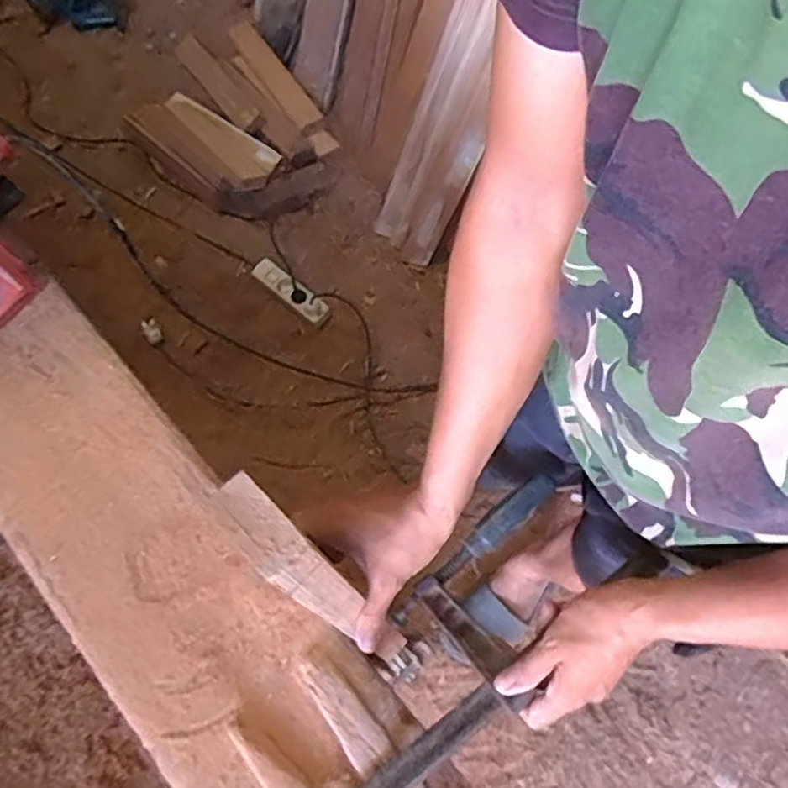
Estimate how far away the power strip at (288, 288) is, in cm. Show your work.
Opposite edges: (256, 263), (326, 319)
Physical span ~ 21.3 cm
Apparent span = sqrt((326 - 256)**2 + (319 - 263)**2) = 90 px
Focal length ~ 650 px
Depth = focal length * physical span / apparent span = 650 * 21.3 / 90 = 153.8 cm
